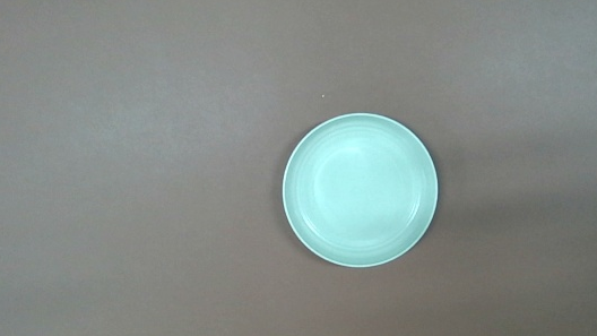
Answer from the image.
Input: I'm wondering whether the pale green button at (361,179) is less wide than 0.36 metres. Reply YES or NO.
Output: YES
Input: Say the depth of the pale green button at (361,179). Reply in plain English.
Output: 0.532 metres or so.
